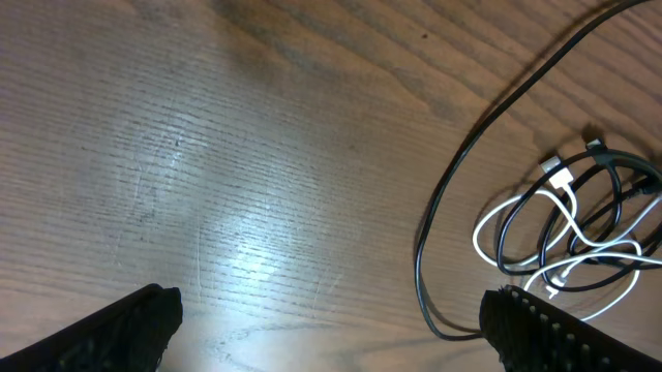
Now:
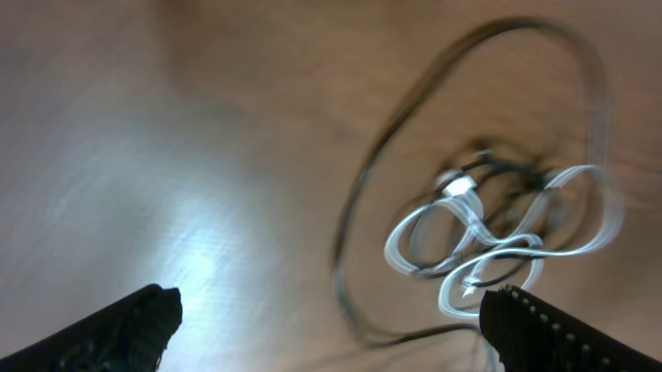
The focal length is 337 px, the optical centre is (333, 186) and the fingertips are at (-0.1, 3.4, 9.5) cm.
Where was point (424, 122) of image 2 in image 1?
[533, 104]
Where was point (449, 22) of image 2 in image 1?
out of view
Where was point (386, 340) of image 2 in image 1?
[456, 334]
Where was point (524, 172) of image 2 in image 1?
[641, 169]
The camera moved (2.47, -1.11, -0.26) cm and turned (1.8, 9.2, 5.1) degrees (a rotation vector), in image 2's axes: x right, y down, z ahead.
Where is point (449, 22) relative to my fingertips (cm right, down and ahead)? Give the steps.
Match in image 1: out of view, so can't triangulate
Depth by eye ≈ 21.3 cm
Right of the camera ≈ 7.4 cm
Down from the camera ≈ -10.5 cm
Offset = (right, down, depth) - fingertips = (7.4, -10.5, 21.3) - (-0.1, 3.4, 9.5) = (7.5, -13.9, 11.8) cm
Is that point where the fingertips would close? no
